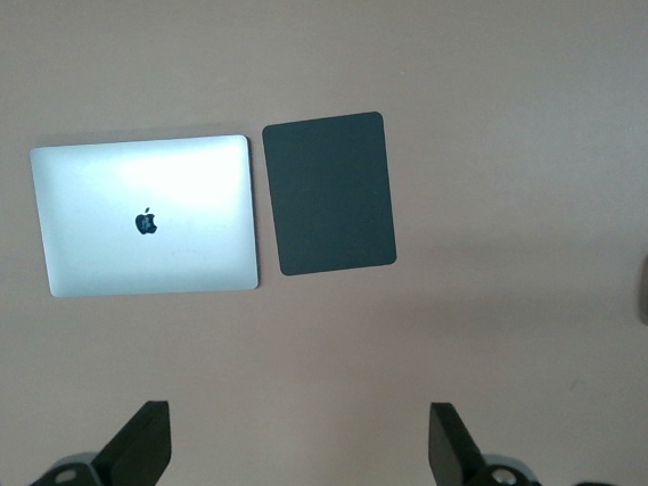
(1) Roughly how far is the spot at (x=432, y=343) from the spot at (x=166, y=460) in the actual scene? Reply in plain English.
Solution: From the spot at (x=432, y=343) to the spot at (x=166, y=460) it is 0.53 m.
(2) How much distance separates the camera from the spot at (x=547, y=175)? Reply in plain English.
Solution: The spot at (x=547, y=175) sits 0.60 m from the camera.
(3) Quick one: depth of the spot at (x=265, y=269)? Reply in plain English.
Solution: From the lens, the spot at (x=265, y=269) is about 0.62 m away.
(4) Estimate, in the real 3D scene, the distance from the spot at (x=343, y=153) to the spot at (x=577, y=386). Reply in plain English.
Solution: The straight-line distance between the spot at (x=343, y=153) and the spot at (x=577, y=386) is 0.48 m.
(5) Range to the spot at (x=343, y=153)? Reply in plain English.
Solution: Seen from the camera, the spot at (x=343, y=153) lies at a depth of 0.60 m.
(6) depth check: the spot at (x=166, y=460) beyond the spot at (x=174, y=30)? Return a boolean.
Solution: false
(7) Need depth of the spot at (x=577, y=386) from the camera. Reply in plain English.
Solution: The spot at (x=577, y=386) is at a depth of 0.63 m.
